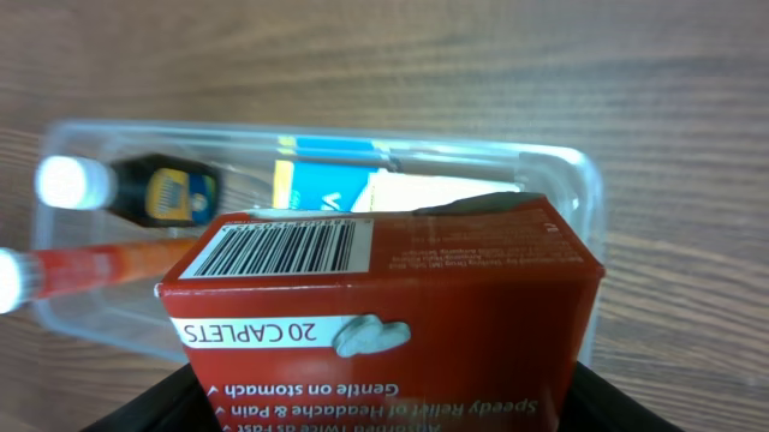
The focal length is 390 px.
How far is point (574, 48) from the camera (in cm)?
25.7
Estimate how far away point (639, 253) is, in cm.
24.7
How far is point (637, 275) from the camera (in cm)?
24.8
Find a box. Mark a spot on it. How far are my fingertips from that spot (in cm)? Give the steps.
Where the fingertips would meet: pixel (380, 357), depth ≈ 9.5 cm
Box: pixel (375, 322), depth ≈ 5.7 cm
Ahead = object depth - fingertip depth = 5.7 - 9.5 = -3.8 cm
Right of the fingertips ≈ -0.1 cm
Down from the fingertips ≈ -1.9 cm
Straight-line distance = sqrt(ahead^2 + right^2 + down^2) = sqrt((-3.8)^2 + (-0.1)^2 + (-1.9)^2) = 4.2 cm
